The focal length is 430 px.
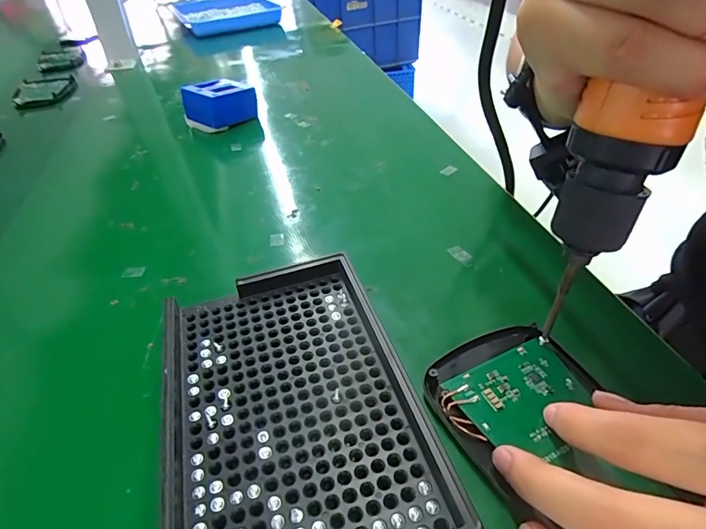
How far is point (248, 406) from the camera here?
0.169 meters

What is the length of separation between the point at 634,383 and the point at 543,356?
49mm

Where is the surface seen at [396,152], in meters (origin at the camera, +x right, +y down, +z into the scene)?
(0.035, -0.092, 0.353)

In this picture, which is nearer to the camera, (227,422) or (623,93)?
(623,93)

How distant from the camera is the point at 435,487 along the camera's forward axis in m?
0.142

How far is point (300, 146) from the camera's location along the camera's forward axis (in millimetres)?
372

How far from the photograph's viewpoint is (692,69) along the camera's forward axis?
0.112 m

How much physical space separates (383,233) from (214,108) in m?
0.221

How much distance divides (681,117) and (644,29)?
3.1cm

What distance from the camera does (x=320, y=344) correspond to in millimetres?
190

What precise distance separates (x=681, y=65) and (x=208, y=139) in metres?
0.378

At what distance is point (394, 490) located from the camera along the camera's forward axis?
0.142 meters

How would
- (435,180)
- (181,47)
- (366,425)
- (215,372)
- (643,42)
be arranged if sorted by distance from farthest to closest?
(181,47)
(435,180)
(215,372)
(366,425)
(643,42)

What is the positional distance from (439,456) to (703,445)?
0.244 feet

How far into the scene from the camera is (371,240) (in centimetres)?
26.7

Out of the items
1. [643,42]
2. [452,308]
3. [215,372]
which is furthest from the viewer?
[452,308]

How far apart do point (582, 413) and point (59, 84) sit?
66.7 cm

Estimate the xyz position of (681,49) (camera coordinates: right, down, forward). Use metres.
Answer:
(0.084, -0.055, 0.111)

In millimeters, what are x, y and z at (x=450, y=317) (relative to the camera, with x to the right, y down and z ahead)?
(49, 26, 216)

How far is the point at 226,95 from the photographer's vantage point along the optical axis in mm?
395

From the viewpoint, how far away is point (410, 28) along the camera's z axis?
1.715m

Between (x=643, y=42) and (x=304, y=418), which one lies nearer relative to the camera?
(x=643, y=42)

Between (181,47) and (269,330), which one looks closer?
(269,330)
